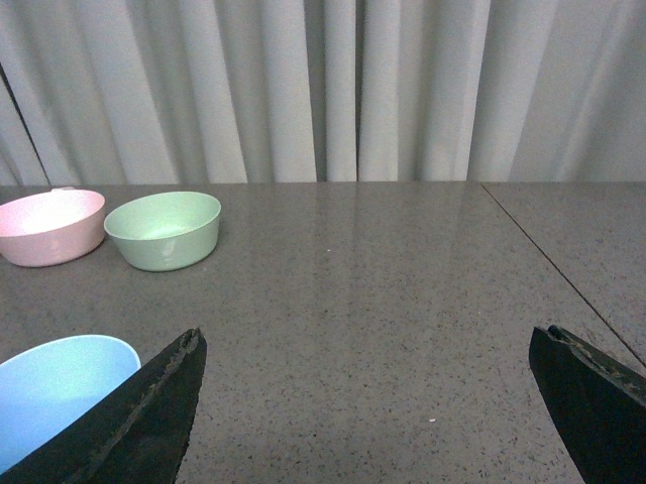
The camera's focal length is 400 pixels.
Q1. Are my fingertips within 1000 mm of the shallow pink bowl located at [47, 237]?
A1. yes

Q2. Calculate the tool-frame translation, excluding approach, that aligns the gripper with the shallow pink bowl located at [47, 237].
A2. 287 mm to the left / 124 mm down

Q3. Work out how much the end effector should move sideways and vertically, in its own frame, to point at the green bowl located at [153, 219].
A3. 212 mm to the left / 142 mm down

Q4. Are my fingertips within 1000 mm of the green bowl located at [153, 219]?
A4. yes

